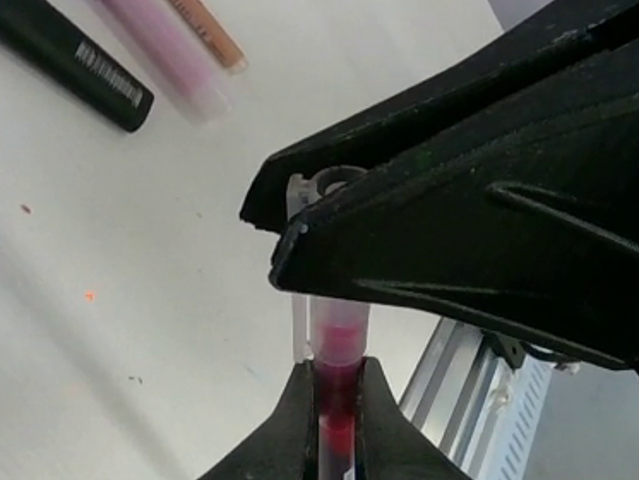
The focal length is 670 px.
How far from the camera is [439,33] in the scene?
58.1 centimetres

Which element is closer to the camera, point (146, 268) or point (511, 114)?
point (511, 114)

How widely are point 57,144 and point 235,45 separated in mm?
123

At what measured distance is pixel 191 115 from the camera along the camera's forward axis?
0.336 metres

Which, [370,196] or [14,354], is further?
[14,354]

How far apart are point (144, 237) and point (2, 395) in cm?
9.0

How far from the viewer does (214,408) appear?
29.4cm

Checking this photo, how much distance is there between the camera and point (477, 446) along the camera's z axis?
43.6 centimetres

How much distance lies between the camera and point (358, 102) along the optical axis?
454mm

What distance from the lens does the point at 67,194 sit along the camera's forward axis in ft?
0.896

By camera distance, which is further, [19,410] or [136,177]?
[136,177]

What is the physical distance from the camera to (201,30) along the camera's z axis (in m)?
0.352

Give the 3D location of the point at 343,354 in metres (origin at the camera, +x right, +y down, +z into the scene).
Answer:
(0.005, 0.021, 0.123)

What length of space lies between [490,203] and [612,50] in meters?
0.030

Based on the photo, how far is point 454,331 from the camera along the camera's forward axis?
45.9 cm

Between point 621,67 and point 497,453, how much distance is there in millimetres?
396

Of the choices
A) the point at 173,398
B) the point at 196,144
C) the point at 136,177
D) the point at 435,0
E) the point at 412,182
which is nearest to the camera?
the point at 412,182

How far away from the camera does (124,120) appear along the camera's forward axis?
29.5 cm

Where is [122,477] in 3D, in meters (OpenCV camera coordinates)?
(-0.075, 0.091, 0.253)

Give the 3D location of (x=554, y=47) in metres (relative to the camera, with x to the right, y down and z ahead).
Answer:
(0.039, -0.032, 0.113)

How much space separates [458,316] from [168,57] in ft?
0.800

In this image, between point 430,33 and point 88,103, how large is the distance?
35.6 centimetres

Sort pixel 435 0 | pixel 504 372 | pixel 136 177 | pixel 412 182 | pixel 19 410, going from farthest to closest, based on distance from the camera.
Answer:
pixel 435 0 > pixel 504 372 > pixel 136 177 > pixel 19 410 > pixel 412 182
